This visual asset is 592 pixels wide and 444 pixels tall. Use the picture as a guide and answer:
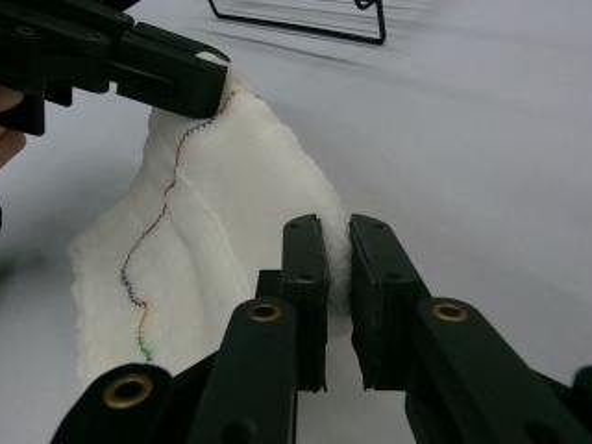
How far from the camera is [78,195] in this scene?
0.28 meters

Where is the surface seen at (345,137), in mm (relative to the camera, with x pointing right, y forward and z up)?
(29, 238, 50)

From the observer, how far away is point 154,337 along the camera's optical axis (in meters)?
0.17

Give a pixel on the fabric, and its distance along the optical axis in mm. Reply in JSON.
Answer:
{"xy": [213, 230], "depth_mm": 153}

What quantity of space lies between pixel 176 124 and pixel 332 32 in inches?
7.39

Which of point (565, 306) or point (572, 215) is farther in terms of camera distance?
point (572, 215)

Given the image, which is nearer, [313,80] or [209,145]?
[209,145]

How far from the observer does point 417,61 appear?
26.5 centimetres

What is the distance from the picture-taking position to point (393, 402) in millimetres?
144

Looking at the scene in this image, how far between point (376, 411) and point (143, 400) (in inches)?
4.41

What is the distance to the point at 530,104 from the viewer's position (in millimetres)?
215

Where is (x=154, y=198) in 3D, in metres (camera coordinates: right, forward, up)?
(-0.071, 0.203, 0.012)

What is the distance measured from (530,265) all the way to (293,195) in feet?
0.36

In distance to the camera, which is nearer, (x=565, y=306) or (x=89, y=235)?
(x=565, y=306)

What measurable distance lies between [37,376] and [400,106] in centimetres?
24.1

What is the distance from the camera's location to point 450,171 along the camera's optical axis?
0.663 feet

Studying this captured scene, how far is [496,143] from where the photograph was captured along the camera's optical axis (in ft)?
0.67

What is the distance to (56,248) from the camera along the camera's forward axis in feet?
0.81
